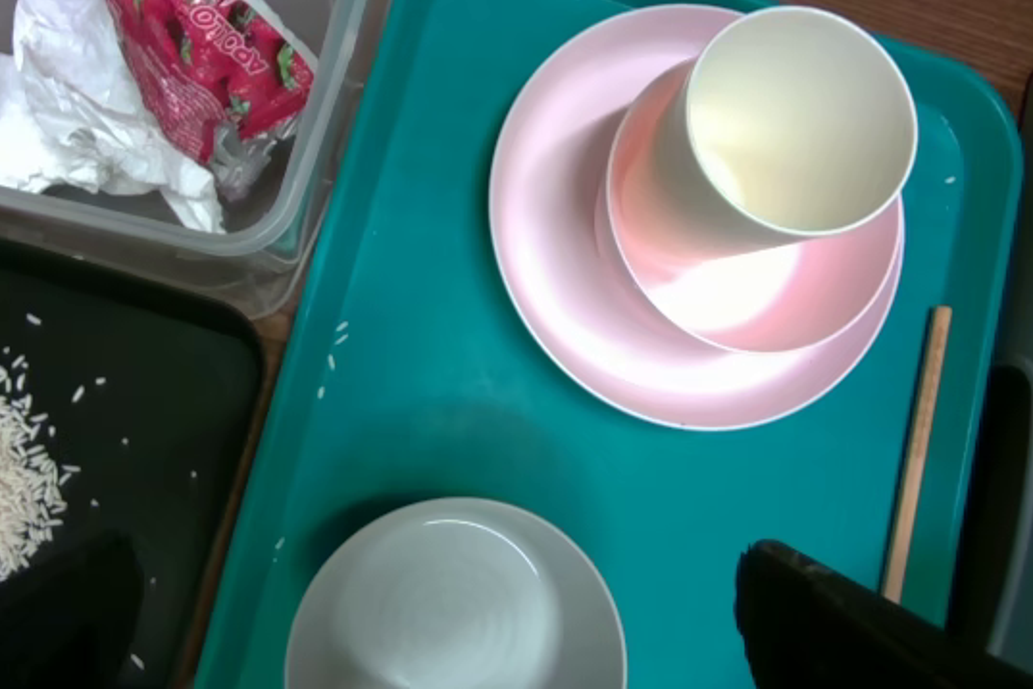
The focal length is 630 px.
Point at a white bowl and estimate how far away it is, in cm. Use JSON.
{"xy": [456, 597], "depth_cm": 26.0}
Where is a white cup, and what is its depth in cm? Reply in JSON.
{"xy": [795, 122], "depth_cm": 22.3}
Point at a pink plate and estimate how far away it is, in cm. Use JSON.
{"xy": [576, 303], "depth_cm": 26.6}
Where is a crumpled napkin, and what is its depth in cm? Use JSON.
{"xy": [75, 139], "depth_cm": 21.6}
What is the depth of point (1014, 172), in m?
0.29
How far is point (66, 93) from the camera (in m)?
0.22
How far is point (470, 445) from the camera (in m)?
0.27
